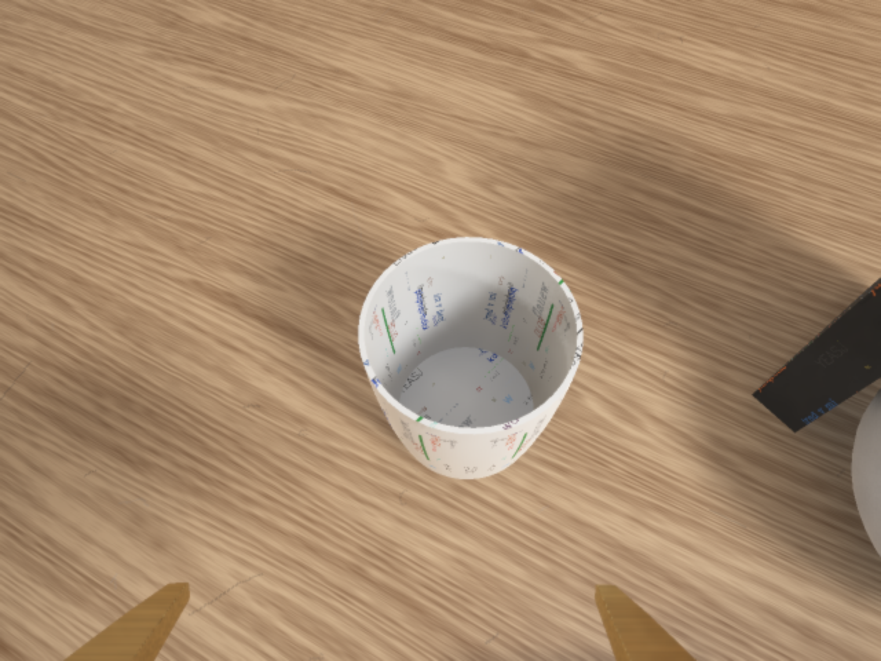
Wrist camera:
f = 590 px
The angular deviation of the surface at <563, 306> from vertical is 2 deg.
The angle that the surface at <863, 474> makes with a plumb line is 10 deg.
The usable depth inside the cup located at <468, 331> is 2.7 inches.
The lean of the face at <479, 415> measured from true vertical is 90 deg.
